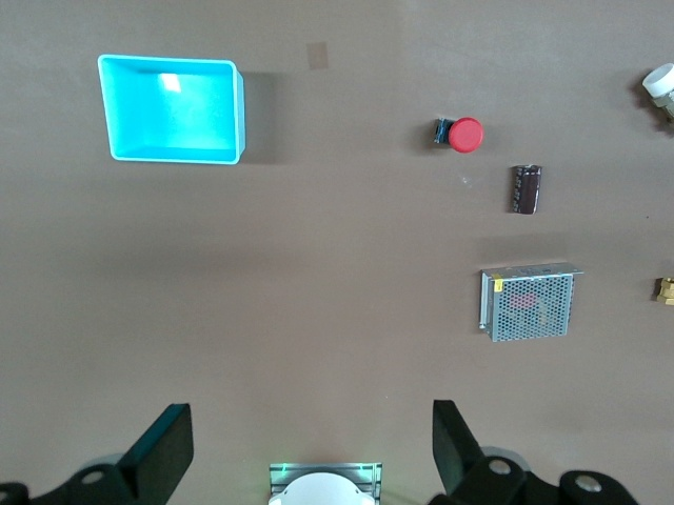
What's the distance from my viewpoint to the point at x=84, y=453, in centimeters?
approximately 69.3cm
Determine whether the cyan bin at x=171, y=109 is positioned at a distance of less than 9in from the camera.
no
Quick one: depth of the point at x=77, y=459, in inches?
approximately 27.4in
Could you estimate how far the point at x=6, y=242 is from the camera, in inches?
approximately 22.1in
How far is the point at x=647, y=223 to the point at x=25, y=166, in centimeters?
approximately 84.9cm
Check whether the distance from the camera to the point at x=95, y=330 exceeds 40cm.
yes
